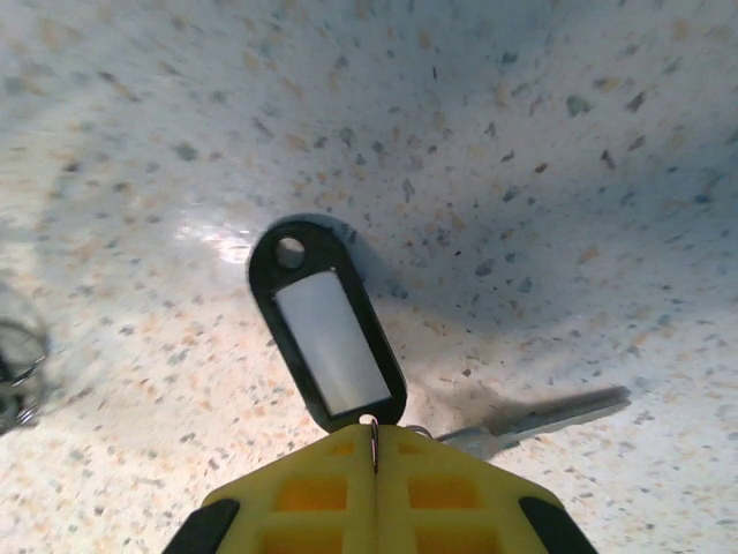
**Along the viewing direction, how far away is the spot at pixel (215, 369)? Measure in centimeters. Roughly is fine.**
around 11 cm

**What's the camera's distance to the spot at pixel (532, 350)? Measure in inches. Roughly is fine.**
around 4 in

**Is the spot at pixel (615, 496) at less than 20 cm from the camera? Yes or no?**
yes

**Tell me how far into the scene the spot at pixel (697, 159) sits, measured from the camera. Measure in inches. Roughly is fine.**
around 3 in

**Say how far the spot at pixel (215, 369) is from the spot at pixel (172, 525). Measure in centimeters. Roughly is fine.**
around 7 cm

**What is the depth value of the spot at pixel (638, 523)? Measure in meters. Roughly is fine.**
around 0.13 m

